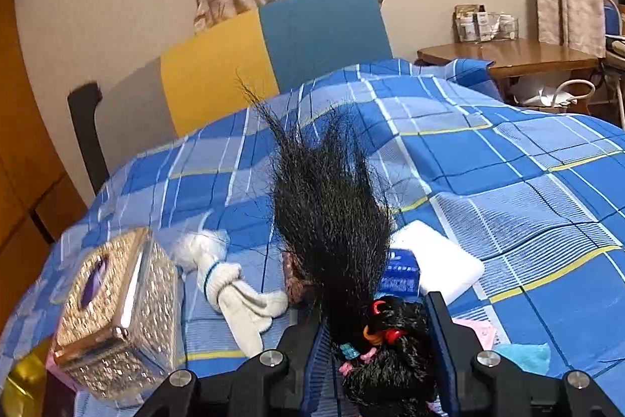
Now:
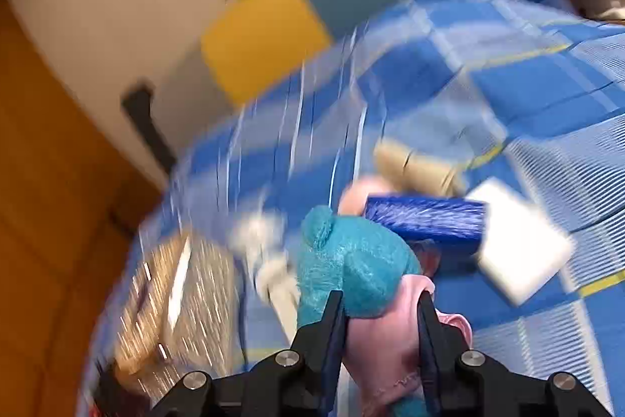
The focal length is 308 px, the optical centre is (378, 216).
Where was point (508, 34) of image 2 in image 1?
[439, 111]
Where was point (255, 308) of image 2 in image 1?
[198, 312]
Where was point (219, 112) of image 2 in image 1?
[159, 134]
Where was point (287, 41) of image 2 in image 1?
[240, 81]
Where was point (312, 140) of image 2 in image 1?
[251, 178]
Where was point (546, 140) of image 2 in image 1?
[463, 196]
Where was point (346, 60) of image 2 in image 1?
[291, 111]
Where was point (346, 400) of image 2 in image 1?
hidden
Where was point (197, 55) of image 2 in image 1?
[154, 73]
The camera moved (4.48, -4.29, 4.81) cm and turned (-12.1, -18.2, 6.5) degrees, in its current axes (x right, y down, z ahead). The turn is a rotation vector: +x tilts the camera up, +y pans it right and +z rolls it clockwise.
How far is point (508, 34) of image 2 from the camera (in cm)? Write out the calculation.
Match in image 1: (439, 111)
Lens distortion: too large to triangulate
Depth by eye ~ 37.8 cm
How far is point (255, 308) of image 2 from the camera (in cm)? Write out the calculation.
Match in image 1: (198, 312)
Lens distortion: too large to triangulate
Depth by eye ~ 31.0 cm
